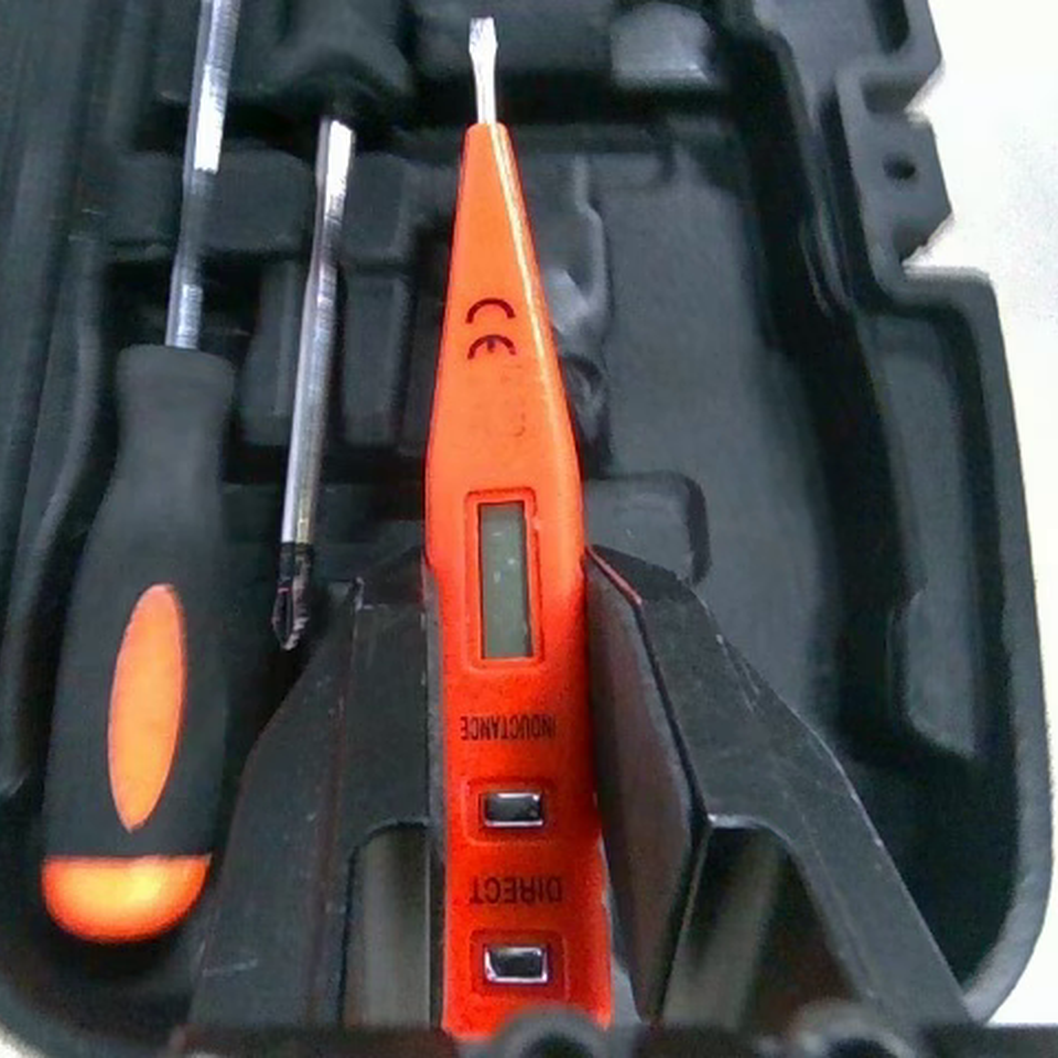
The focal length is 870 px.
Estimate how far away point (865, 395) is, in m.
0.122
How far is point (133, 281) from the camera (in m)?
0.132
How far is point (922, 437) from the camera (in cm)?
11.5
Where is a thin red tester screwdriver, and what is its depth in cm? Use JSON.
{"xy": [494, 554], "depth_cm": 8.7}
